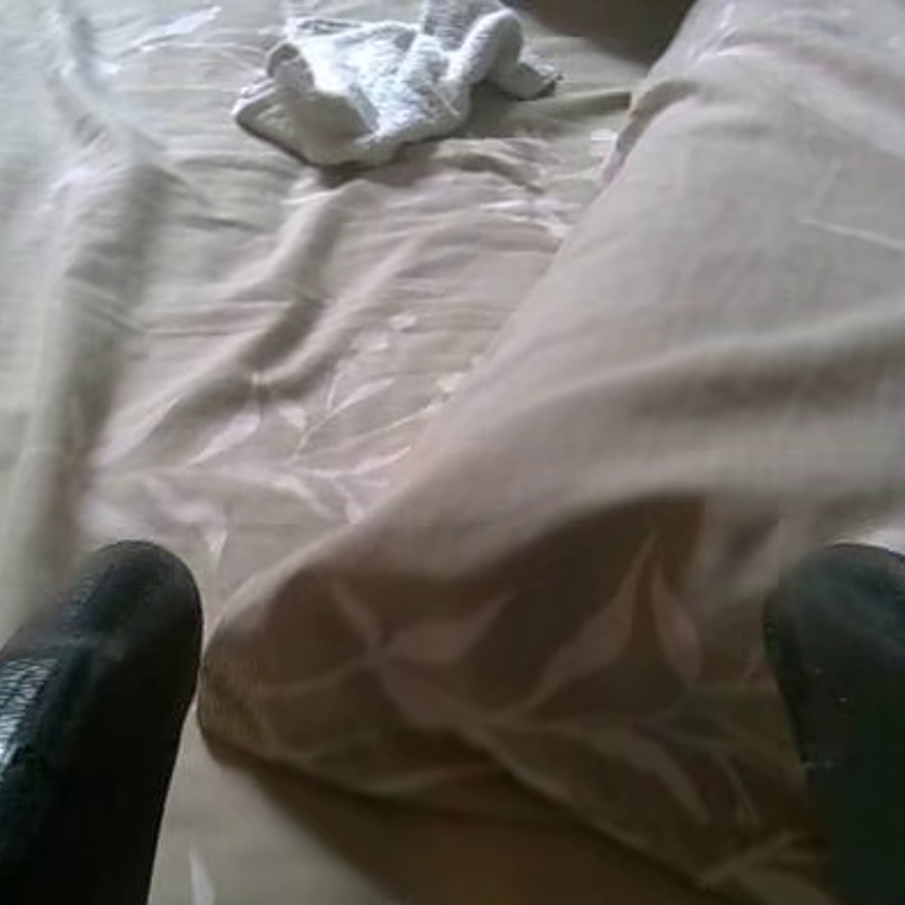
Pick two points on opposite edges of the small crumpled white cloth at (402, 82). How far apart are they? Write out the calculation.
True size ≈ 18.5 cm
Opposite edges: (234, 107), (539, 63)
Size in the image = √((539 - 234)² + (107 - 63)²) = 308 px
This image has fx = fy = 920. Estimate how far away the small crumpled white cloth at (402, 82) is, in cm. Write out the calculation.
Depth = focal length · true size / size in the image = 920 · 18.5 / 308 = 55.3 cm
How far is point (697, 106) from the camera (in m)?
0.352
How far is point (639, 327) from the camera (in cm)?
24.7
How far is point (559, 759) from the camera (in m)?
0.233
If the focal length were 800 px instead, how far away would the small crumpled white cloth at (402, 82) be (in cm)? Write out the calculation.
Depth = focal length · true size / size in the image = 800 · 18.5 / 308 = 48.1 cm
